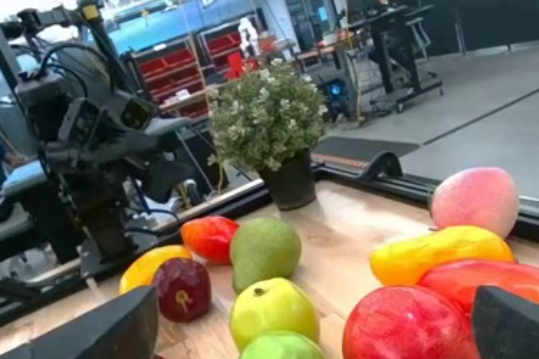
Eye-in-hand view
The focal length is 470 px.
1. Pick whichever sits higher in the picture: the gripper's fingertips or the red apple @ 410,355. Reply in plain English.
In the picture, the gripper's fingertips appear higher than the red apple @ 410,355.
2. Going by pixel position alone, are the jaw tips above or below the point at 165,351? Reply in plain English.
In the photo, the jaw tips are above the point at 165,351.
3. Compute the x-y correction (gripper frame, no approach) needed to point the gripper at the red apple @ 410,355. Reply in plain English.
The in-plane displacement from the gripper axis to the red apple @ 410,355 amounts to 6.9 cm to the right and 10.7 cm down.
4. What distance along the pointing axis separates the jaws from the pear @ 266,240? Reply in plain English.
Projected onto the approach axis, the distance from the fingertips to the pear @ 266,240 comes to 36.5 cm.
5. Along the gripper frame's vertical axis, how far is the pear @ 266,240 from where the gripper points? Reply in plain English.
The gripper's vertical error to the pear @ 266,240, expressed in its own frame, is 13.3 cm down.
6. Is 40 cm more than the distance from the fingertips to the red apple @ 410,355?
Yes
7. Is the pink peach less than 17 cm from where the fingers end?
No
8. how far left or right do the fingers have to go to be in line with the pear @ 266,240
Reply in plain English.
The horizontal offset in the image from the tool tip to the pear @ 266,240 is 1.7 cm to the left.
